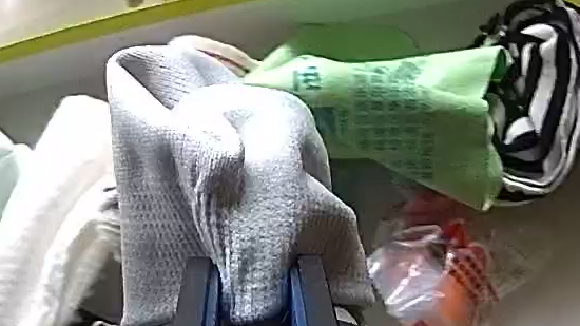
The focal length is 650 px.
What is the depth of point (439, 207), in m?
0.194
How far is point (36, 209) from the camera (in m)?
0.225
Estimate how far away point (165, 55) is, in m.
0.143
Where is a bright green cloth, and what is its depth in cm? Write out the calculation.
Location: (384, 102)
Edge pixels: (267, 87), (491, 128)
Span in pixels = sqrt((491 - 267)^2 + (128 - 87)^2) = 228 px
Actual span: about 6.7 cm
Depth = focal length * actual span / span in pixels = 650 * 6.7 / 228 = 19.1 cm
